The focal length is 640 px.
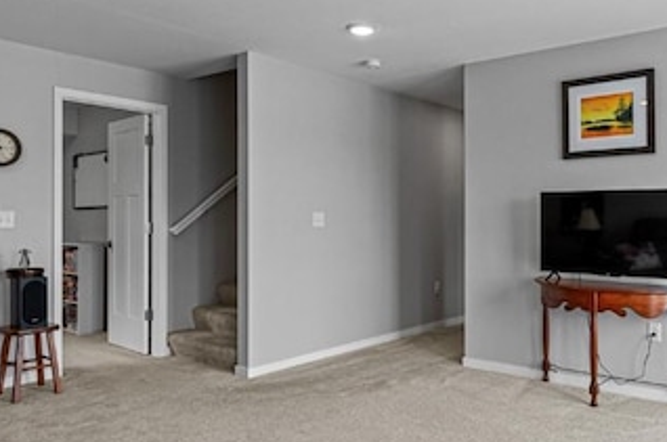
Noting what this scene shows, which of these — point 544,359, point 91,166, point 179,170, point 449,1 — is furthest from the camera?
point 91,166

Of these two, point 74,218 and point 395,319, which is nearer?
point 395,319

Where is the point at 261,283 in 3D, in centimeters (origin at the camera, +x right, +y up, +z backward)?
(-51, -47, -482)

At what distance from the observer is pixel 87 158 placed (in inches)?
282

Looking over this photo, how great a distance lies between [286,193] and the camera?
504 cm

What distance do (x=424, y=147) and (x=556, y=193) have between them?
7.72 ft

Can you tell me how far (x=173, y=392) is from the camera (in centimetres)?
433

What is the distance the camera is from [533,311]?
444cm

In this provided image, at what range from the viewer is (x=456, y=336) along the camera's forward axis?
20.0 ft

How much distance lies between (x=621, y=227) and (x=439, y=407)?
1.61 m

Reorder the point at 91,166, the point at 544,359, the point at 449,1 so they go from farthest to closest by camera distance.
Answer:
the point at 91,166
the point at 544,359
the point at 449,1

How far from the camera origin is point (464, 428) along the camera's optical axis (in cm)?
338

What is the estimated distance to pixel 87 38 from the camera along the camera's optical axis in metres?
4.49

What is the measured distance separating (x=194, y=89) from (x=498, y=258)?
3.07m

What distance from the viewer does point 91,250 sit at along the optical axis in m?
6.85

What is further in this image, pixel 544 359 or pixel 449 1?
pixel 544 359

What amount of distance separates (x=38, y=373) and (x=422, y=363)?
108 inches

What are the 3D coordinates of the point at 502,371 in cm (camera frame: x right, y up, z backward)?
(127, -112, -458)

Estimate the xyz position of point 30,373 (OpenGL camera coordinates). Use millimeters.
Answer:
(-2119, -1099, -4810)

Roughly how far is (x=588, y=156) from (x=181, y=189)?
3.44m

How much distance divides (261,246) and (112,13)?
181 cm

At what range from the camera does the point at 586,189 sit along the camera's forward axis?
4184 mm

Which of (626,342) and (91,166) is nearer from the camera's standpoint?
(626,342)
